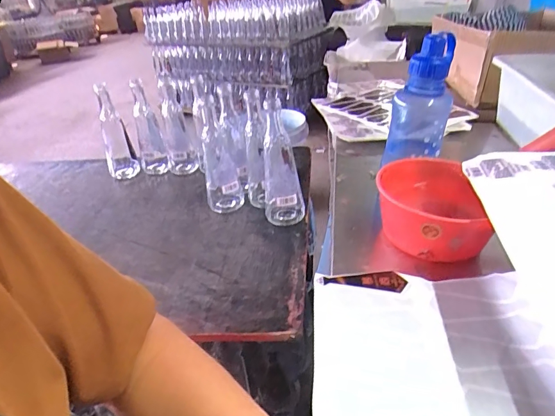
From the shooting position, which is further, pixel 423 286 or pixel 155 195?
pixel 155 195

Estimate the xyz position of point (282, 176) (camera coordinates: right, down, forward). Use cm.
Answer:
(0.9, -5.1, 66.6)

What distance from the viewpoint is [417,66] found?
65.3 cm

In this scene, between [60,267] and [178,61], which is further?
[178,61]

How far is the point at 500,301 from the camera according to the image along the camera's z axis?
18.86 inches

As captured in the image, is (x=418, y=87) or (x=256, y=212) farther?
(x=256, y=212)

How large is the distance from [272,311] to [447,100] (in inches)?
16.95

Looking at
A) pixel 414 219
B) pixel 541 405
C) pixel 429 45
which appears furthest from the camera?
pixel 429 45

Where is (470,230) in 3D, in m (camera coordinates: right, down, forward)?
(0.234, 0.027, 0.497)

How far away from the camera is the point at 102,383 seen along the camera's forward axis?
0.901 feet

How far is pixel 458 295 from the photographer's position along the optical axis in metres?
0.498

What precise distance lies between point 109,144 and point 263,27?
151.4 centimetres

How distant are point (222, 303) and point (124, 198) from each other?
0.460 m

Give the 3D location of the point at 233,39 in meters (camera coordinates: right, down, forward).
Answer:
(-0.245, -0.944, 2.286)

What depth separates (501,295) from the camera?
485 millimetres

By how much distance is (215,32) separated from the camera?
2.446 m

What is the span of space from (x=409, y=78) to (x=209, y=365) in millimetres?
536

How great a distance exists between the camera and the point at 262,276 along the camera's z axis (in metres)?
0.595

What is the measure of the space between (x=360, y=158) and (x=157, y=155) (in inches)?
18.88

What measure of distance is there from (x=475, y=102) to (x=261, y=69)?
149.9 centimetres

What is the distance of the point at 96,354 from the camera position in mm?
260

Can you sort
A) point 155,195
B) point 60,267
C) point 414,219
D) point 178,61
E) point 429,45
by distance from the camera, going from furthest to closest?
point 178,61 → point 155,195 → point 429,45 → point 414,219 → point 60,267

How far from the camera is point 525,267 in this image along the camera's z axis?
49.8 cm
